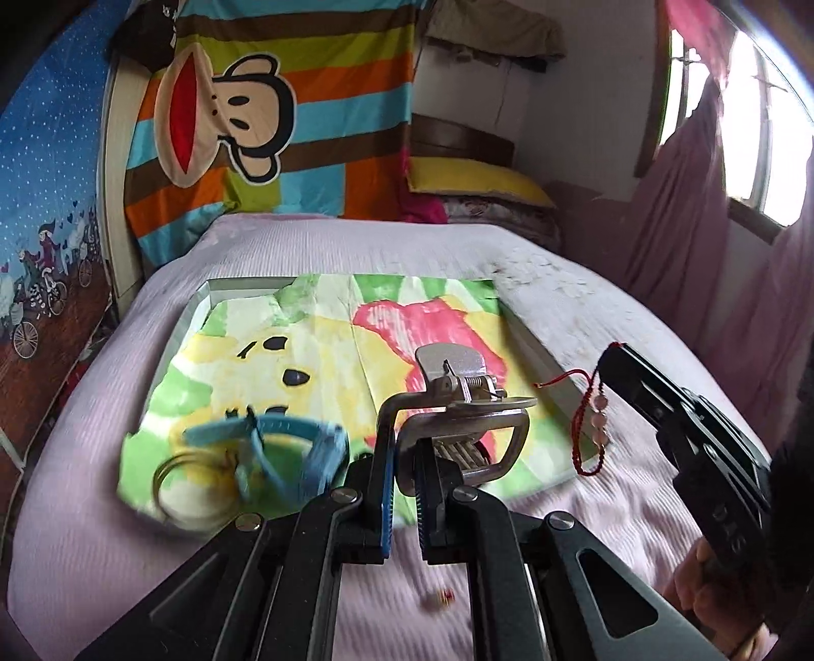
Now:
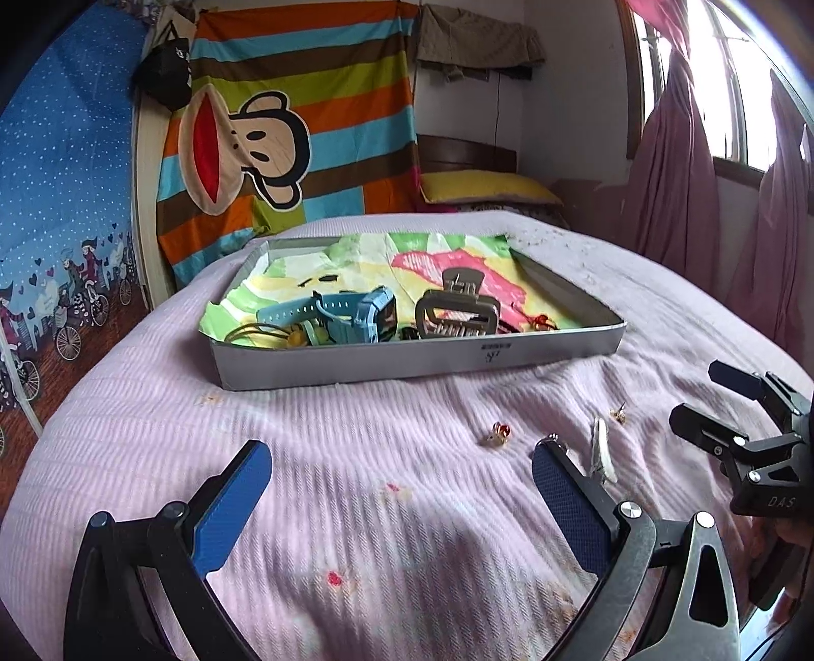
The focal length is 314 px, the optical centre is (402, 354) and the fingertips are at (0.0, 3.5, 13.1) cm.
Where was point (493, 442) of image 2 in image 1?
[436, 604]
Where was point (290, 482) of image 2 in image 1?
out of view
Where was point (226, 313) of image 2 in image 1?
[148, 438]
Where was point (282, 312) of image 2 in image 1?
[214, 436]
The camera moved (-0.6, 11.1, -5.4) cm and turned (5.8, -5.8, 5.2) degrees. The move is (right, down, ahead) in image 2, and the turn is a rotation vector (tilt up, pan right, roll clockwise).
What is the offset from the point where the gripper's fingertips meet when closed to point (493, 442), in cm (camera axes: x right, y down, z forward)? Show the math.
In image 1: (436, 604)
Lens distortion: too large to triangulate
Depth by eye: about 18.1 cm
Right of the camera: about 5.6 cm
Down from the camera: about 5.4 cm
From the fingertips = (right, down, depth) - fingertips = (5.6, 5.4, 18.1) - (0.0, 3.5, 13.1) = (5.6, 1.9, 5.0) cm
Would the fingertips close on that exact spot? no
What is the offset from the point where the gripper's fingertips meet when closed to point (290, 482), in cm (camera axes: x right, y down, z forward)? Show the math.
In image 1: out of view, so can't triangulate
Depth by eye: about 12.2 cm
Right of the camera: about -4.9 cm
Down from the camera: about 5.6 cm
From the fingertips = (right, down, depth) - fingertips = (-4.9, 5.6, 12.2) - (0.0, 3.5, 13.1) = (-4.9, 2.1, -0.9) cm
Would the fingertips close on that exact spot? no
